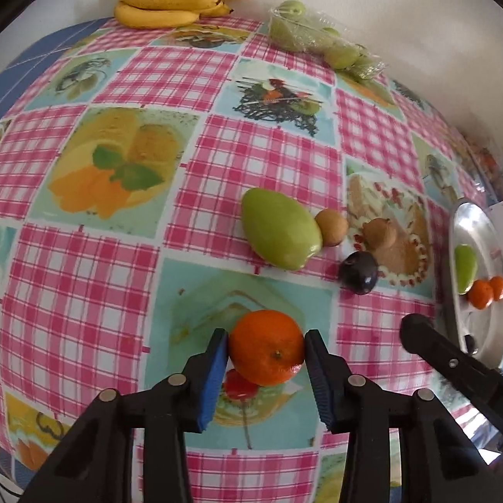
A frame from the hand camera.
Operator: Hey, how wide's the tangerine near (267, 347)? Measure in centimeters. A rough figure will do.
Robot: 4 centimeters.
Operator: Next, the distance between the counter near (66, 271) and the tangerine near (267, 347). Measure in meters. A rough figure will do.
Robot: 0.13 meters.
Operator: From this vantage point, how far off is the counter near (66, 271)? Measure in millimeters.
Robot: 114 millimeters.
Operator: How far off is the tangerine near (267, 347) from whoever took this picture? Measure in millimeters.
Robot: 108 millimeters.
